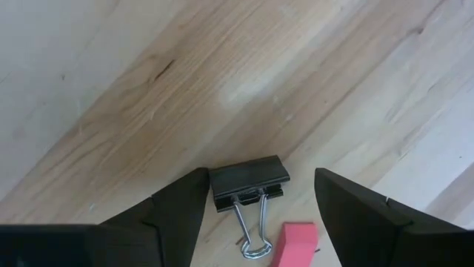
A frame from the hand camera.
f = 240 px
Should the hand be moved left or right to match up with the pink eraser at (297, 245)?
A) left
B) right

B

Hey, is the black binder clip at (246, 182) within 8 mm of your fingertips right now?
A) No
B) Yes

A

